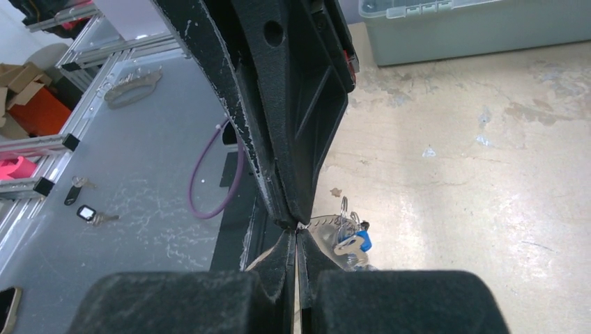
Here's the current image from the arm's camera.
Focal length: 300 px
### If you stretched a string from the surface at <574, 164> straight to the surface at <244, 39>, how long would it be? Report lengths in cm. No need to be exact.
41 cm

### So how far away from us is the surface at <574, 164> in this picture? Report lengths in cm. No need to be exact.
35 cm

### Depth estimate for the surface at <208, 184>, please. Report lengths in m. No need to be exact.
0.48 m

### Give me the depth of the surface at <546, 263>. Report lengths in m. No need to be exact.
0.31 m

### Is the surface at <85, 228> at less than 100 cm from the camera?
yes

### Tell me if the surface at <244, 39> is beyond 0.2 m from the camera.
no

